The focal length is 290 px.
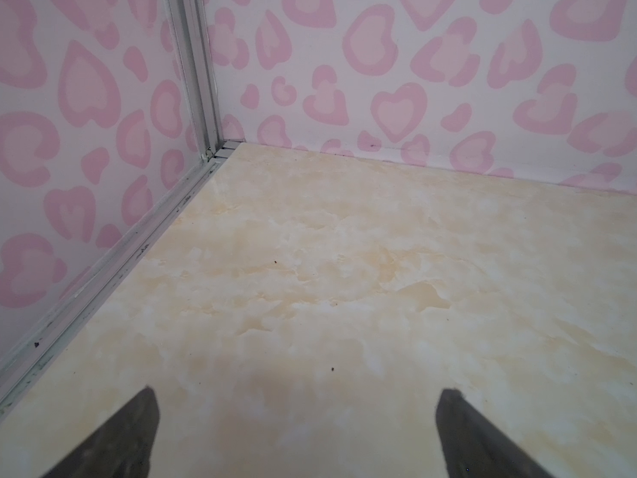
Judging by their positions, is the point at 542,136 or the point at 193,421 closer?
the point at 193,421

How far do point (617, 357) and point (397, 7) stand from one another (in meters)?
0.379

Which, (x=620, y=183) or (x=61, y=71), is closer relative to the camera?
(x=61, y=71)

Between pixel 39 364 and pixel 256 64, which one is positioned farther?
pixel 256 64

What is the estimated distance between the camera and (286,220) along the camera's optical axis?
321mm

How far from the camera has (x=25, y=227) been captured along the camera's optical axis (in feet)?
0.777

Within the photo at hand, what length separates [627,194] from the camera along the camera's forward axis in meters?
0.399

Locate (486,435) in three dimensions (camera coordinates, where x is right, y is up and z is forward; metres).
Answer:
(0.041, -0.046, 0.076)

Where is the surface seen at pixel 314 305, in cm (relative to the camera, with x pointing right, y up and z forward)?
(-0.5, -5.2, 24.5)

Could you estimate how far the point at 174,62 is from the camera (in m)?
0.387

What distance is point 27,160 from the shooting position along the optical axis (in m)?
0.231

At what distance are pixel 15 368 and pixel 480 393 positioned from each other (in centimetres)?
38.1

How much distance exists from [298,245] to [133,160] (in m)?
0.240

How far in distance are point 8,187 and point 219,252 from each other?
0.179 m

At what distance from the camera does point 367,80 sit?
402mm

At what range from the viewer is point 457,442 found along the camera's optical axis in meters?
0.086

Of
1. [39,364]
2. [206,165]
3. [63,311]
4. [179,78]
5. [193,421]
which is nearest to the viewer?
[193,421]

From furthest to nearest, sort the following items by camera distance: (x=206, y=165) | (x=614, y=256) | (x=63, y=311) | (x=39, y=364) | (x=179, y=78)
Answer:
(x=206, y=165) → (x=179, y=78) → (x=614, y=256) → (x=63, y=311) → (x=39, y=364)

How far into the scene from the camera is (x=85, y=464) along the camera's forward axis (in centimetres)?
6.0

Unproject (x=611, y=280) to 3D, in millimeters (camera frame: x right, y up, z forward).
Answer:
(266, -36, 286)

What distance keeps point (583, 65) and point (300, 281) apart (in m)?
0.398

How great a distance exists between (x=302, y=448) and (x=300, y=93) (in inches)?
16.08

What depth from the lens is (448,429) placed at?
0.091 metres
